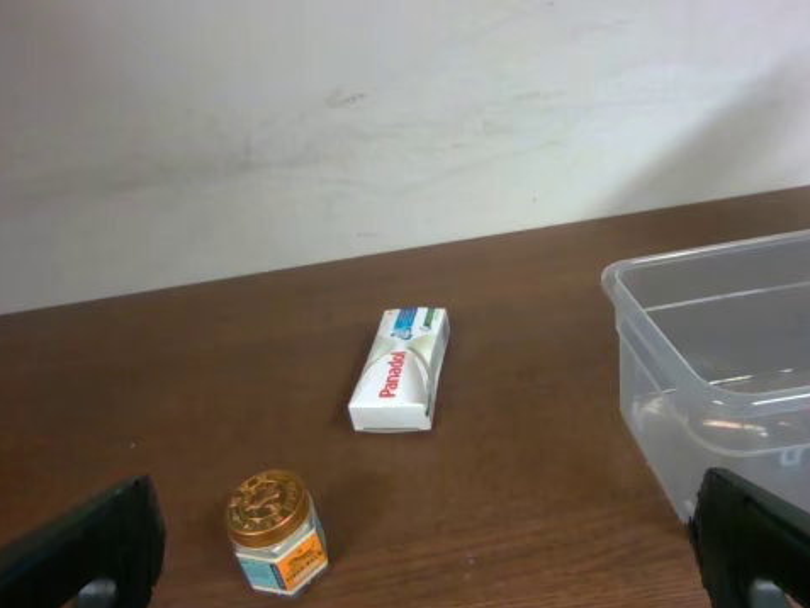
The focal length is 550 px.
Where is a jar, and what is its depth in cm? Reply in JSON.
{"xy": [274, 527], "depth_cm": 24.7}
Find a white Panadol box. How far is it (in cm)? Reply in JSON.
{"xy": [391, 406], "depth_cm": 35.0}
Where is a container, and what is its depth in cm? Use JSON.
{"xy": [798, 359], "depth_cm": 34.7}
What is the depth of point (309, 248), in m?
0.615
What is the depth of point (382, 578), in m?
0.272
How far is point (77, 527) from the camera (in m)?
0.074
